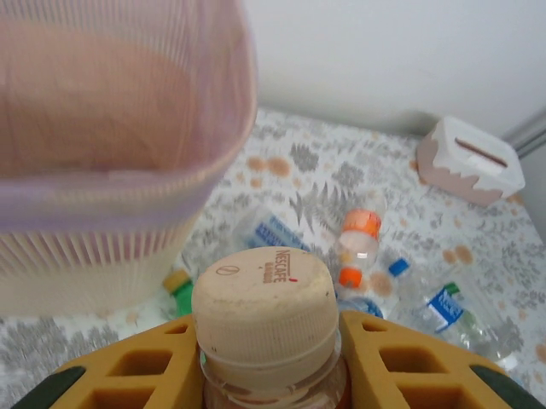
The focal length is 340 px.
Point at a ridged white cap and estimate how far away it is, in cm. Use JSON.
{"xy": [264, 307], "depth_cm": 6.4}
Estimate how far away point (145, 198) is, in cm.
14.4
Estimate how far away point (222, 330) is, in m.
0.065
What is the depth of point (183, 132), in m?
0.344
